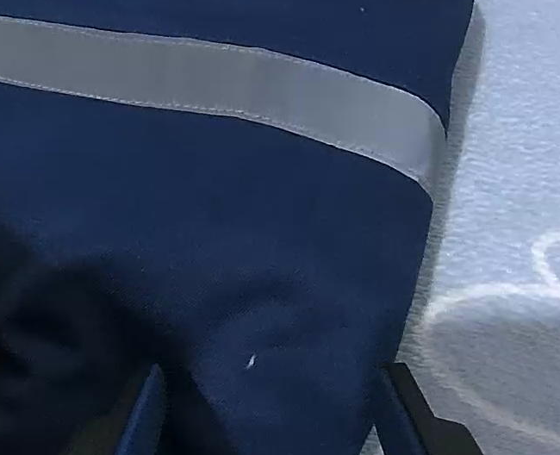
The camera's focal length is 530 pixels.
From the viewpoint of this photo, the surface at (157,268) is 4.7 in away.
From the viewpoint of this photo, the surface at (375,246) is 5.1 in away.
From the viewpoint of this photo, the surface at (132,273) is 4.6 in away.
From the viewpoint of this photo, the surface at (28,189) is 4.9 in away.
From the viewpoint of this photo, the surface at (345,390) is 4.5 in away.
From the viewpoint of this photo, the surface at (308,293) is 4.8 in away.
